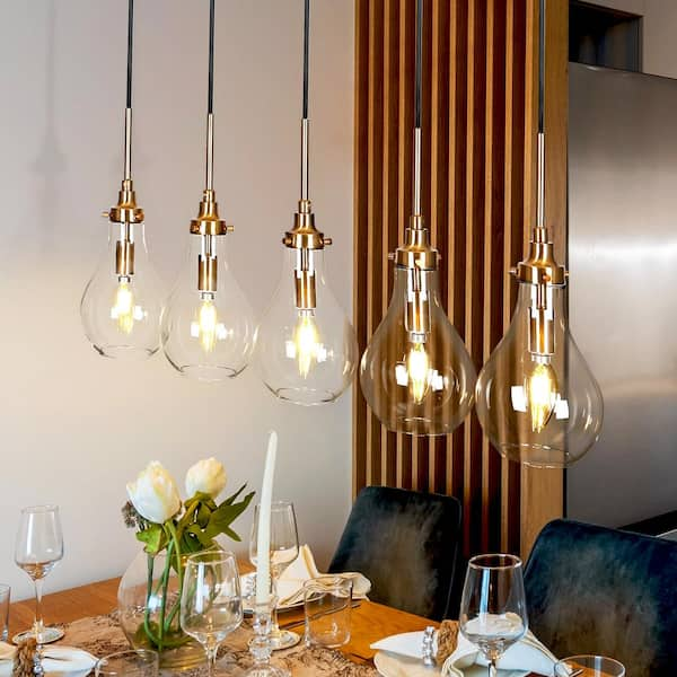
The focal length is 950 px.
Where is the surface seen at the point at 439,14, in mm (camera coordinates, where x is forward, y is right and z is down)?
(2838, 301, -966)

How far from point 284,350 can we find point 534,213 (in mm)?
1217

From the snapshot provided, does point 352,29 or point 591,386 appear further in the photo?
point 352,29

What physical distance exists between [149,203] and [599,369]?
139 cm

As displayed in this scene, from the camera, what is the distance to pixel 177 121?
270 cm

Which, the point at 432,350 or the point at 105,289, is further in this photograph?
the point at 105,289

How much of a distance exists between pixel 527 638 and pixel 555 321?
66cm

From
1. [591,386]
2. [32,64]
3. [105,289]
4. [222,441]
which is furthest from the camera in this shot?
[222,441]

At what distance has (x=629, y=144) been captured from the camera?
287 centimetres

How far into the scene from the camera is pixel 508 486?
2652 mm

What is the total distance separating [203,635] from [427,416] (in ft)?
1.60

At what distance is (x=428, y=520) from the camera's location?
253 cm

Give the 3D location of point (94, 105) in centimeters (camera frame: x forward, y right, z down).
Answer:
(253, -65, -62)

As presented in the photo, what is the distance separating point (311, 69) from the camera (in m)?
3.05

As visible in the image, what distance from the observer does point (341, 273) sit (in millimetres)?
3164

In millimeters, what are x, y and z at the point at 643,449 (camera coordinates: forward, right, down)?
(2984, 956, 348)

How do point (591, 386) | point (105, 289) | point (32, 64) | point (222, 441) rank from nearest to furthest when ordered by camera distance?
1. point (591, 386)
2. point (105, 289)
3. point (32, 64)
4. point (222, 441)

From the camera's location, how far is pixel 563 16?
261 cm

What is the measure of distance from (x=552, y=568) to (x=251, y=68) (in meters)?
1.70

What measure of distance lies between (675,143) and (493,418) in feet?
6.67

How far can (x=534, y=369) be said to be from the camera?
1.31 metres

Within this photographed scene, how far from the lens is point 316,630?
1.80 m

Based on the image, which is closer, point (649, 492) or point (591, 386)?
point (591, 386)
